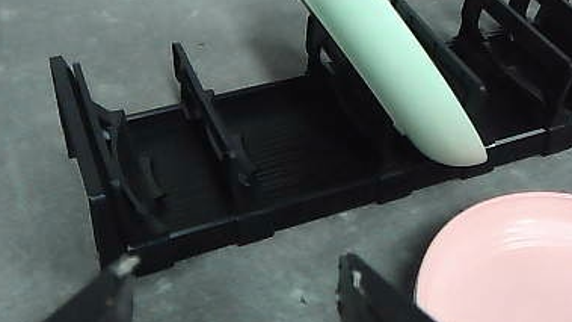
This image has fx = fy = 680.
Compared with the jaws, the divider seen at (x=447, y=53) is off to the right.
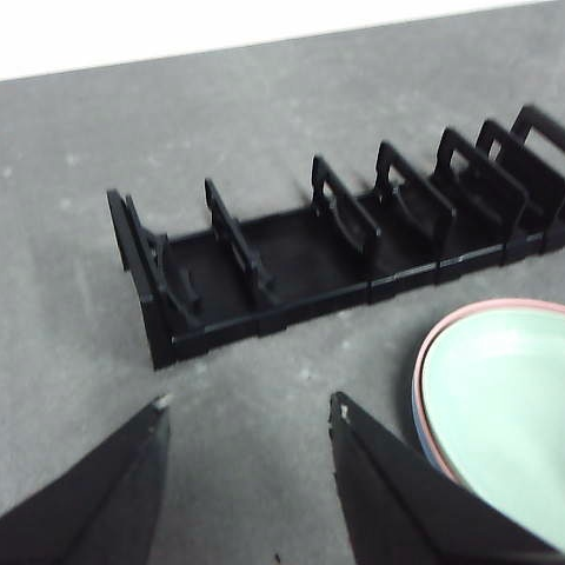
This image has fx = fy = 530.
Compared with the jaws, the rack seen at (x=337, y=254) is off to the right.
